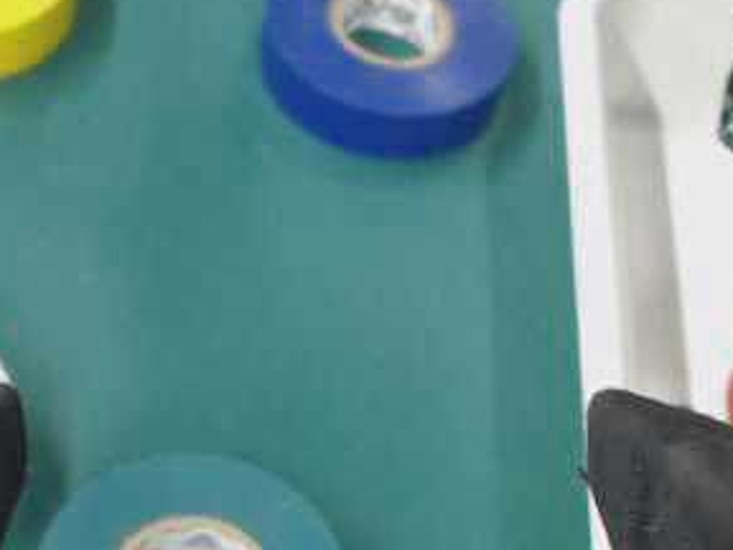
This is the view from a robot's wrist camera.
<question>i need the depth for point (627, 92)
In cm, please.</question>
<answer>49.2 centimeters</answer>
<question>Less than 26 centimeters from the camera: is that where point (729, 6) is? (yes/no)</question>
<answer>no</answer>
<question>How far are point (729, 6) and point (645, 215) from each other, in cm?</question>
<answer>6.6 centimeters</answer>
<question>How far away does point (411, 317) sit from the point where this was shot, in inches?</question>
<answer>17.2 inches</answer>
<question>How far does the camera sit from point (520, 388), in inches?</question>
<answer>16.9 inches</answer>
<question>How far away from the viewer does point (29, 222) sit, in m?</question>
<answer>0.433 meters</answer>
